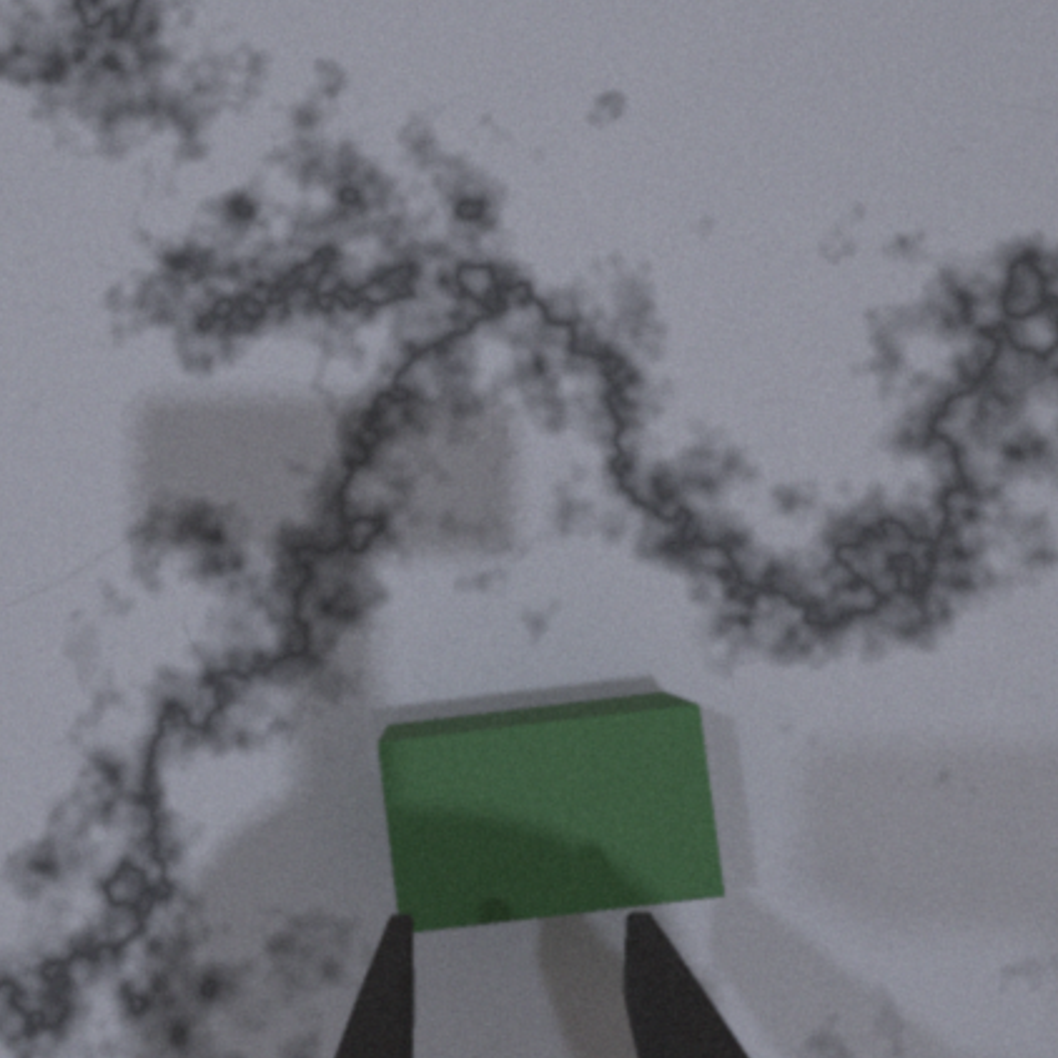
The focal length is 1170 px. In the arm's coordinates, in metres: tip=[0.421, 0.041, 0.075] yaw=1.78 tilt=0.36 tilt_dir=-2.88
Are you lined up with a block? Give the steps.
Block: at (550, 811)
Spot straight below the gripper: (509, 900)
Gap right in the picture ≈ 0.006 m
Gap up in the picture ≈ 0.012 m
Picture right, in the arm's axes = (cos(yaw), sin(yaw)) = (cos(1.78), sin(1.78)) = (-0.208, 0.978)
Picture up, in the arm's axes = (-sin(yaw), cos(yaw)) = (-0.978, -0.208)
Move = gap right × picture right + gap up × picture up = 0.006 × (-0.208, 0.978) + 0.012 × (-0.978, -0.208) = (-0.013, 0.003) m
Goal = tip + move = (0.421, 0.041) + (-0.013, 0.003) = (0.408, 0.044) m
Length of the move = √((-0.013)² + 0.003²) = 0.013 m
Lined up (within 0.02 m)? 0.013 < 0.02, so yes
